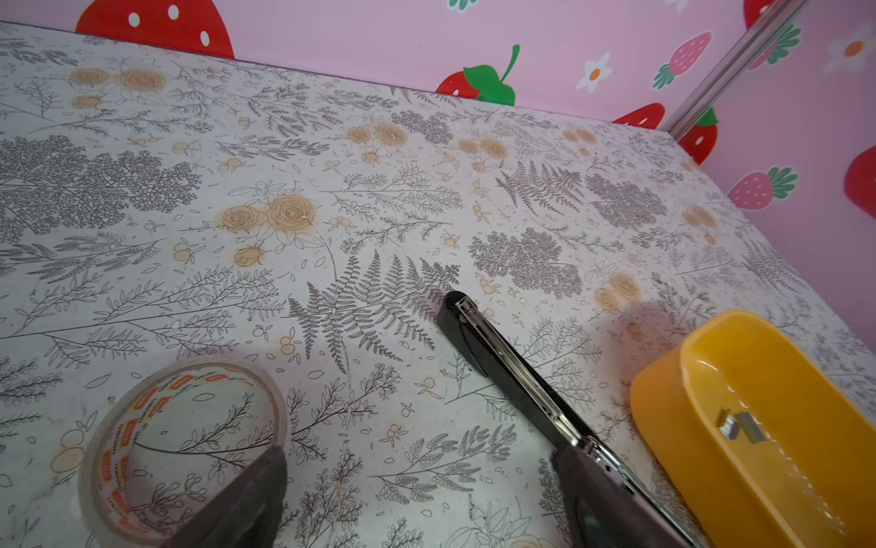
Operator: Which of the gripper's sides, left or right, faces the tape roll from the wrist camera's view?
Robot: left
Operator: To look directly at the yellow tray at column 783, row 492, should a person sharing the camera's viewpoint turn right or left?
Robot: right
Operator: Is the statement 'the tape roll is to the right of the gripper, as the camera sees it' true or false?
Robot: false
